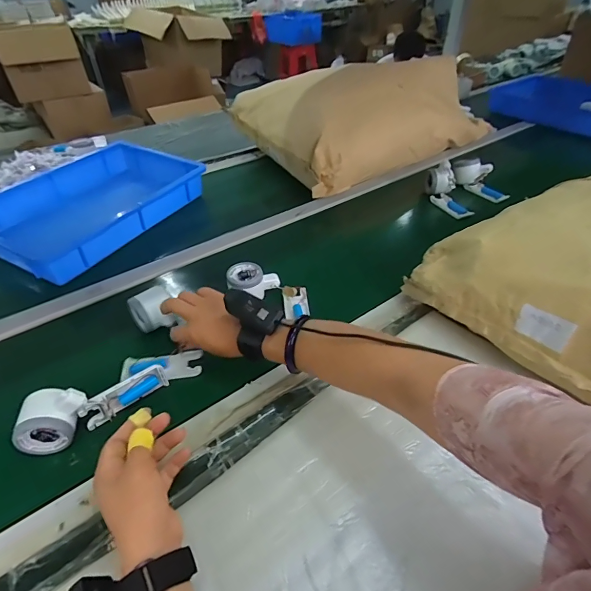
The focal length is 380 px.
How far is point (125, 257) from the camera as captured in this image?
31.24 inches

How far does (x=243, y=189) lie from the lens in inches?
42.01

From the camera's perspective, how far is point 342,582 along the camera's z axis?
1.158 ft

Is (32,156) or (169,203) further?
(32,156)

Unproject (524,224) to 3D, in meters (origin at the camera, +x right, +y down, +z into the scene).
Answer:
(0.301, -0.093, 0.505)

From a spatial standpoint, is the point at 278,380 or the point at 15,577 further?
the point at 278,380

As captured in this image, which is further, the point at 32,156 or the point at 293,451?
the point at 32,156

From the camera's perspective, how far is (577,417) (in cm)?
23.4

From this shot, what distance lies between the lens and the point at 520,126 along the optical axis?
127.5 centimetres

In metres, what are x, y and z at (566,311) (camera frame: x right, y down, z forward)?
(0.314, 0.018, 0.443)

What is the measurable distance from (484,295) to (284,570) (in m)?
0.395

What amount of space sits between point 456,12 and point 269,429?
1.526 m

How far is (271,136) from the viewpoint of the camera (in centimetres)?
93.5

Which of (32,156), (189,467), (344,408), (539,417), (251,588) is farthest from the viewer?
(32,156)

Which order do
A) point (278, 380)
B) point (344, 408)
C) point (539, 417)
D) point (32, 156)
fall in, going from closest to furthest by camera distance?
point (539, 417), point (344, 408), point (278, 380), point (32, 156)

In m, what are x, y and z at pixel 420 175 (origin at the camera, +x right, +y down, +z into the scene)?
(0.296, -0.285, 0.906)

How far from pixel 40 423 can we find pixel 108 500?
162mm

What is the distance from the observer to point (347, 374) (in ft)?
1.257

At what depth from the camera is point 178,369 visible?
20.76 inches

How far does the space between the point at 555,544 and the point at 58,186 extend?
3.329 ft

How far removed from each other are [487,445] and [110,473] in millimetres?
311

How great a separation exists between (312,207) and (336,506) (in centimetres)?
61.6

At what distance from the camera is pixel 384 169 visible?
0.955 meters
